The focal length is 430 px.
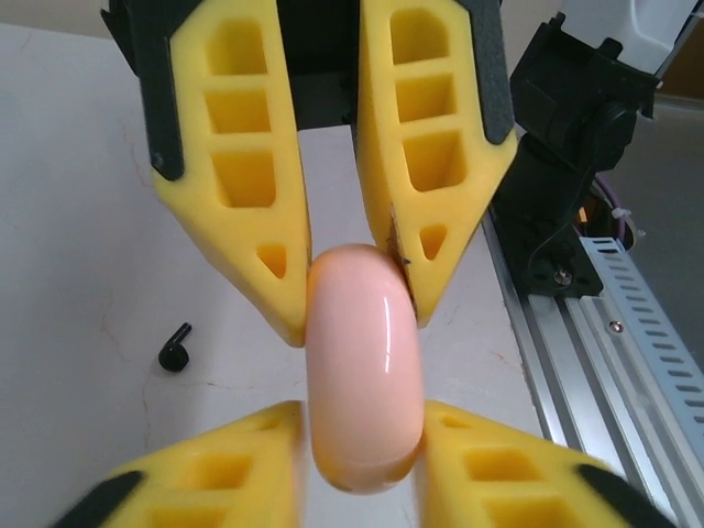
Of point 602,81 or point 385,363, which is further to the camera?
point 602,81

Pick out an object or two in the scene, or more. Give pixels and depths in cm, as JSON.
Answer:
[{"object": "black earbud", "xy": [174, 348], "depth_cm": 24.5}]

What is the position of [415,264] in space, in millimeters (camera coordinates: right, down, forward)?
(11, 1, 77)

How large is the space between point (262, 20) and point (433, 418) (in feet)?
0.252

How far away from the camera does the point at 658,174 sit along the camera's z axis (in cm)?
49.1

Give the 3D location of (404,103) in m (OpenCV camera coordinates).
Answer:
(0.010, -0.030, 0.083)

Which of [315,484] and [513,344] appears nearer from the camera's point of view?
[315,484]

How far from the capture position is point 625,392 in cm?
27.9

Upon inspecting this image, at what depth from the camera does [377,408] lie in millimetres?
64

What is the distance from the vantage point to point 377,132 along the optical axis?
0.078 m

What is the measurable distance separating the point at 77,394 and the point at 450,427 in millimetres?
230

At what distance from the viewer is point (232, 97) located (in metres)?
0.077

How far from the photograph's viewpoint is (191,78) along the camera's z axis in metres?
0.076

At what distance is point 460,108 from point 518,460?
0.059m

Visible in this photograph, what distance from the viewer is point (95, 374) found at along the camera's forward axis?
238mm

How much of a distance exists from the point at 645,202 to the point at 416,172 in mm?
463

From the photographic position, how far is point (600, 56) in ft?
0.865

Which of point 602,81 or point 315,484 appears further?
point 602,81
